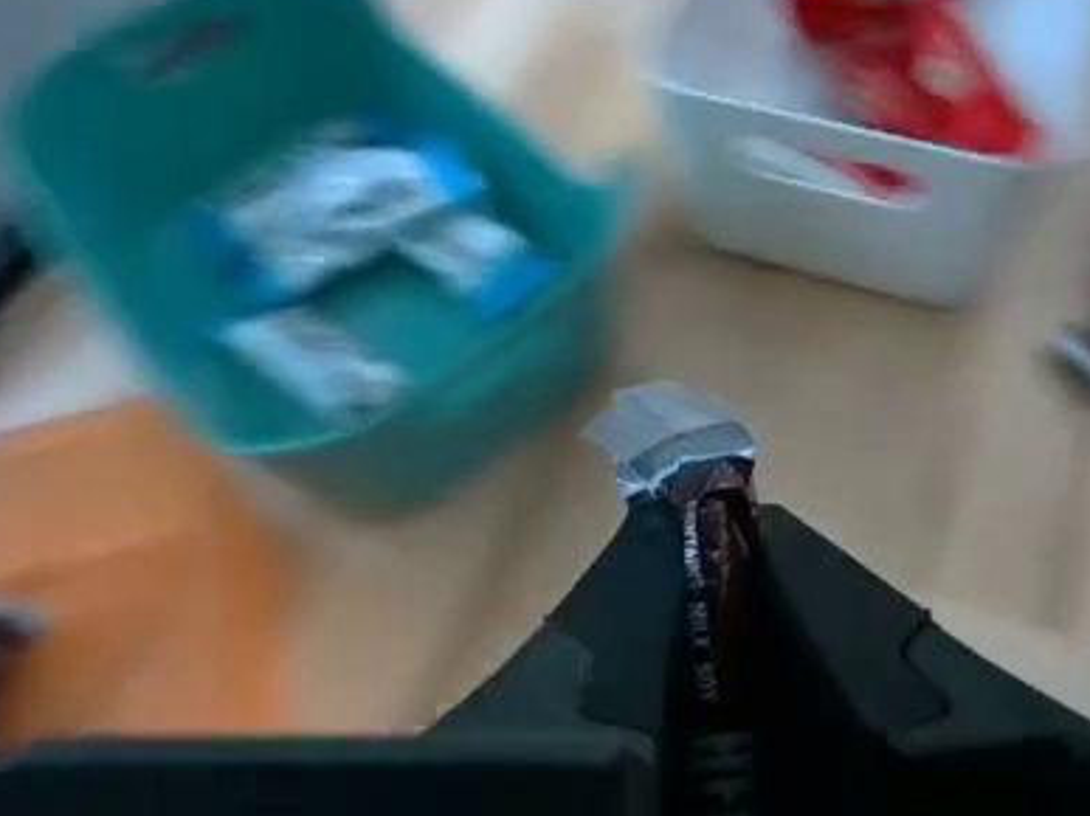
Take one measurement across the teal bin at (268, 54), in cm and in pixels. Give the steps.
Physical size ≈ 21.3 cm
Edge pixels: (92, 38), (553, 417)
Size in pixels = sqrt((553 - 92)^2 + (417 - 38)^2) = 597 px
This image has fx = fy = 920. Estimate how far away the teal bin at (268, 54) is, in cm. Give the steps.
Depth = focal length * physical size / size in pixels = 920 * 21.3 / 597 = 32.8 cm
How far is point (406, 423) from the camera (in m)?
0.244
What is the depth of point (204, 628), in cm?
28.8
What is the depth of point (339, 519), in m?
0.303
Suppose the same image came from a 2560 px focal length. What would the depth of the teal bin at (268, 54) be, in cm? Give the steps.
Depth = focal length * physical size / size in pixels = 2560 * 21.3 / 597 = 91.3 cm
